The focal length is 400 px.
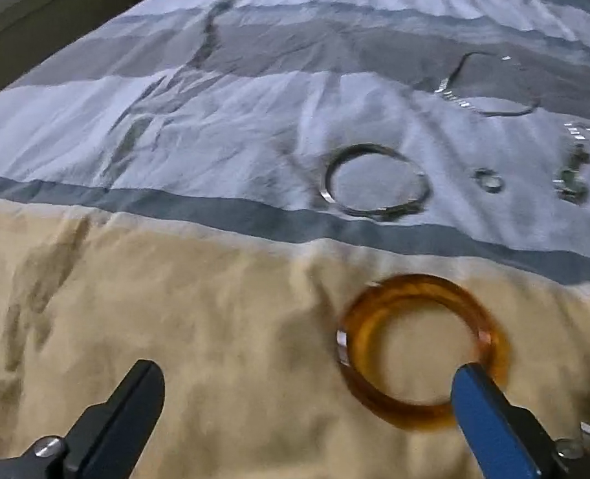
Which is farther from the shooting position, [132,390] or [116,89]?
[116,89]

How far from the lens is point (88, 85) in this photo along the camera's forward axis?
0.401 metres

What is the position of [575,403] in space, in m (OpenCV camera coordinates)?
(0.129, 0.074, 0.139)

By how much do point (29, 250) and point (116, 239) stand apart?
0.238ft

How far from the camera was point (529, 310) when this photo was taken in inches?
6.92

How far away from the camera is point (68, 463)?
6.2cm

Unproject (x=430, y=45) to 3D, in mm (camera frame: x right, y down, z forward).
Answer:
(154, -226, 404)

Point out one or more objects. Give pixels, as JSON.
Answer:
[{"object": "silver bangle", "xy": [329, 180]}, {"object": "amber bangle", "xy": [365, 326]}, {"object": "necklace", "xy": [447, 81]}]

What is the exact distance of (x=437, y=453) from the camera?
14.1 cm

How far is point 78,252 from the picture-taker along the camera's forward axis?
229 millimetres

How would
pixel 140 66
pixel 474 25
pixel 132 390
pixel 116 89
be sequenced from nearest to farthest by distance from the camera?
pixel 132 390
pixel 116 89
pixel 140 66
pixel 474 25

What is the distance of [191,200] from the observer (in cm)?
25.0

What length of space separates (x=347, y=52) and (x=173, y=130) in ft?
0.672

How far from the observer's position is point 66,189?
0.270 m

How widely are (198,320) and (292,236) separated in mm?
70

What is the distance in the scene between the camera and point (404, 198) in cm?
23.9

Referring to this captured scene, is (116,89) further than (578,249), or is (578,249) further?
(116,89)

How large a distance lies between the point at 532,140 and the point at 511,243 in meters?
0.122
